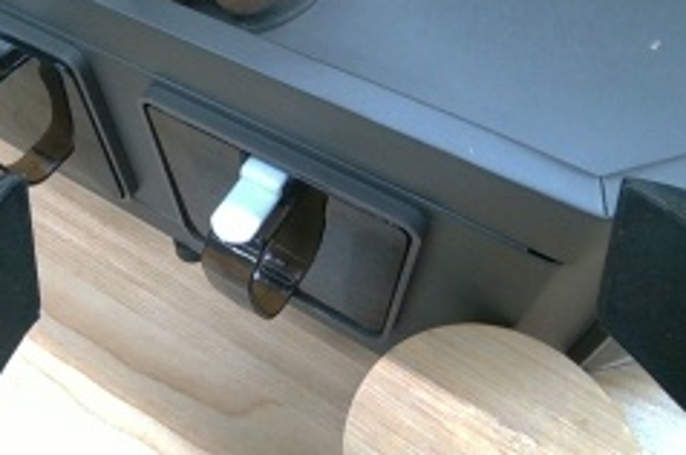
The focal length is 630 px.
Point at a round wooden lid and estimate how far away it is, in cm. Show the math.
Location: (500, 416)
Opposite edges: (350, 411), (624, 411)
Size in the image = 624 − 350 = 274 px
Physical size ≈ 6.3 cm
Distance from the camera = focal length × physical size ÷ size in the image = 630 × 6.3 ÷ 274 = 14.5 cm
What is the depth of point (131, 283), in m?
0.265
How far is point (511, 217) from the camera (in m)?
0.128
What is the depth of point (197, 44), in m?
0.146
